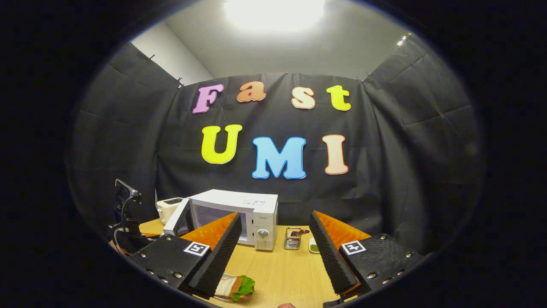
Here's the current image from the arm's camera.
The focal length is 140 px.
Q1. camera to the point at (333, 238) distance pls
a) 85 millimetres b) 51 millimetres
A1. a) 85 millimetres

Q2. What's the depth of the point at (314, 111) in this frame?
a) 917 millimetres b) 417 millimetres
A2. a) 917 millimetres

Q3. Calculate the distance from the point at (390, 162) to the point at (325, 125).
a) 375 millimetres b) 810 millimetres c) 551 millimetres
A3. c) 551 millimetres

